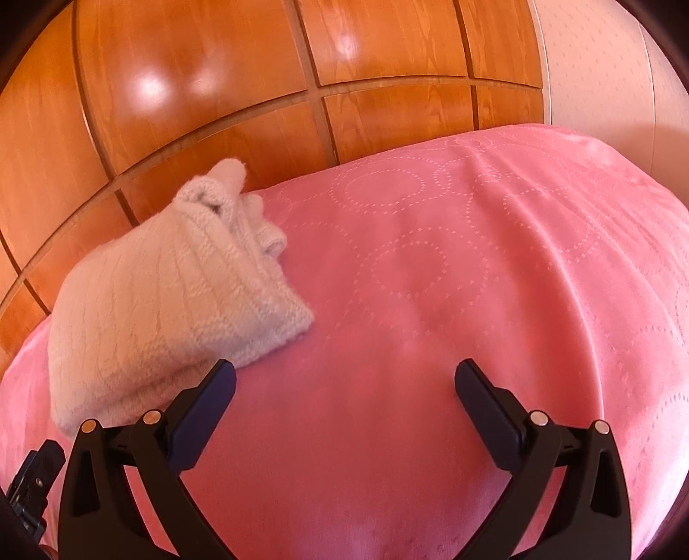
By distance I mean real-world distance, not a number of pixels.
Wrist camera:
the spot at (196, 248) ↔ the spot at (411, 506) distance:
7.0 in
measured depth of the spot at (196, 248):
5.8 in
the spot at (173, 323) z distance from camera:
4.8 in
